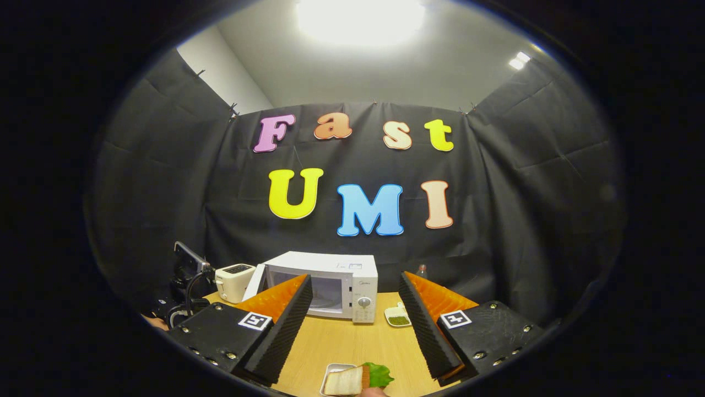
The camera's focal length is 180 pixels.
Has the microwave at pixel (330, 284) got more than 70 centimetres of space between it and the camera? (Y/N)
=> N.
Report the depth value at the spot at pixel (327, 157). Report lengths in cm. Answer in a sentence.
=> From the viewpoint of this photo, the spot at pixel (327, 157) is 96.6 centimetres away.
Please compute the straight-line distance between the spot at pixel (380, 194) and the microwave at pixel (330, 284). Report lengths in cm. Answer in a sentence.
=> The Euclidean distance from the spot at pixel (380, 194) to the microwave at pixel (330, 284) measures 56.1 centimetres.
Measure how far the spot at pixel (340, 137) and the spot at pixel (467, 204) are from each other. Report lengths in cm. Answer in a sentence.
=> The distance of the spot at pixel (340, 137) from the spot at pixel (467, 204) is about 87.6 centimetres.
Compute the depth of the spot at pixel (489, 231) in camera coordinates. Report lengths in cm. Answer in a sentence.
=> Seen from the camera, the spot at pixel (489, 231) lies at a depth of 77.7 centimetres.
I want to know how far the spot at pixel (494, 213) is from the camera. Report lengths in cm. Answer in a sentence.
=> The z-distance from the camera to the spot at pixel (494, 213) is 76.4 centimetres.
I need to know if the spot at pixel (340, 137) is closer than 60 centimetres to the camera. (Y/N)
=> N.
